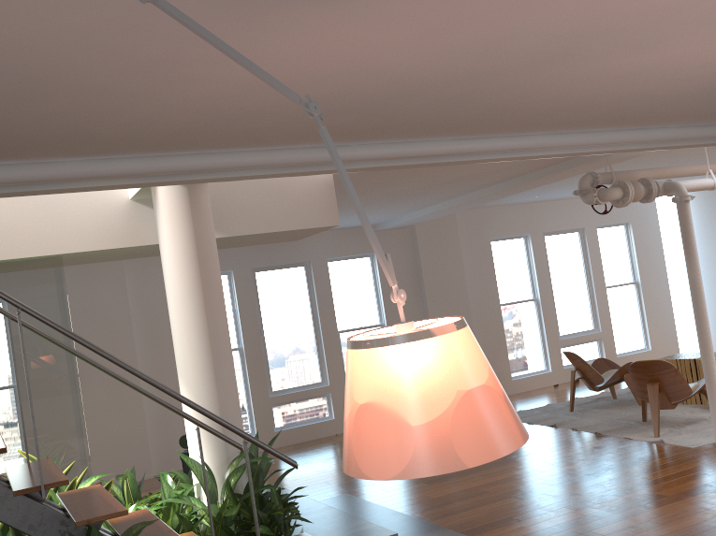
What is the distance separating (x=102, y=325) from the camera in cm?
976

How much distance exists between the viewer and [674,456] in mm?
6978

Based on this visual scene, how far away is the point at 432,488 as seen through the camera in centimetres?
714

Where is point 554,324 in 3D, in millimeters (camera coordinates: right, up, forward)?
(3016, -863, 12672)

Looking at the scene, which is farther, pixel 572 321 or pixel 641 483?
pixel 572 321

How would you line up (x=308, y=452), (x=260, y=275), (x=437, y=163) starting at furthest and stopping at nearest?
(x=260, y=275)
(x=308, y=452)
(x=437, y=163)

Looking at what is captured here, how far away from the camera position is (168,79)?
2214 millimetres

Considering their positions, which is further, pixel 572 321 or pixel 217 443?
pixel 572 321

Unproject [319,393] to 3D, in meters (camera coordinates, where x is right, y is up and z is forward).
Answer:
(-0.51, -1.66, 10.94)

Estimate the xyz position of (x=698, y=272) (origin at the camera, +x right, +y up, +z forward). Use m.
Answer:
(2.78, -0.04, 6.72)

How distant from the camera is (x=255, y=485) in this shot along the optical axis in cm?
459

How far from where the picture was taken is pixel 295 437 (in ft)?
35.2

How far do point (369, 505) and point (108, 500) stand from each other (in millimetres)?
3105

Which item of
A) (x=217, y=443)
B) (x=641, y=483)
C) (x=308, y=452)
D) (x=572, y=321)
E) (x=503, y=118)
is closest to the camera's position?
(x=503, y=118)

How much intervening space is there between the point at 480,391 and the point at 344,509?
510cm

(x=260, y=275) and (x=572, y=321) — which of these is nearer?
(x=260, y=275)

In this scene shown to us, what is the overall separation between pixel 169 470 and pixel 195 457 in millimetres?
5618

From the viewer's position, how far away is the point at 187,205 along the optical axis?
4771 millimetres

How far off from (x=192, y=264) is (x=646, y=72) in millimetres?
2756

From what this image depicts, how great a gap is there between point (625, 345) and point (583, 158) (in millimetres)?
6628

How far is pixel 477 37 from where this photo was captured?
7.35 feet

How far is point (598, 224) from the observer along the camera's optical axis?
1324 centimetres

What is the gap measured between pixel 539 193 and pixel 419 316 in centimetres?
238
